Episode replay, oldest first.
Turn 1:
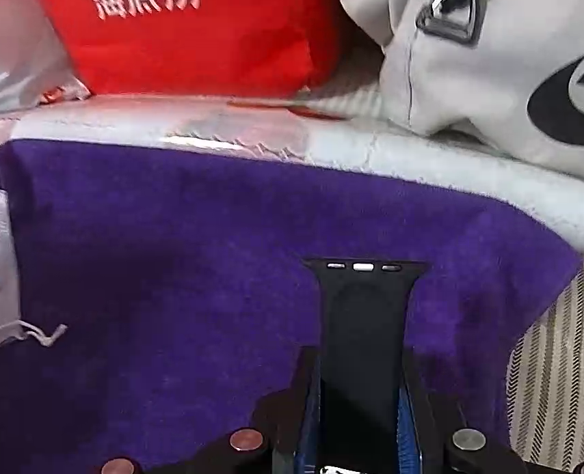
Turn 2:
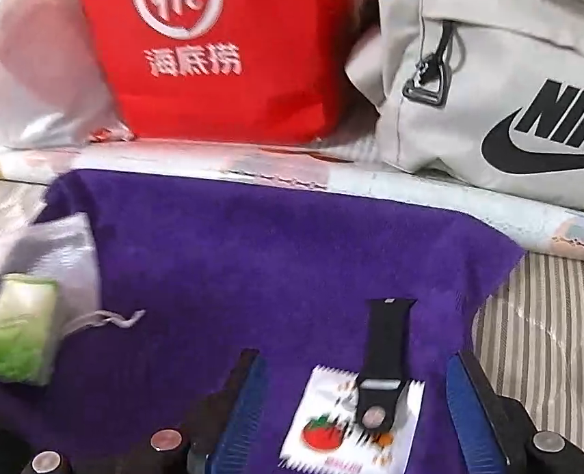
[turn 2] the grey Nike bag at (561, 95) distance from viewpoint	22.5 centimeters
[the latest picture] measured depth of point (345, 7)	32.2 centimeters
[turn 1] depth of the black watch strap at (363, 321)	10.2 centimeters
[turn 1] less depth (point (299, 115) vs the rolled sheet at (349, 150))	The rolled sheet at (349, 150)
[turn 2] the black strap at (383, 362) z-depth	22.7 centimeters
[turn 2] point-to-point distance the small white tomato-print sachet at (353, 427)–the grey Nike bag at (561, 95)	24.3 centimeters
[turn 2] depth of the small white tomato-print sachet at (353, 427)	19.9 centimeters
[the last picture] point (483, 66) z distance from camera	24.5 centimeters
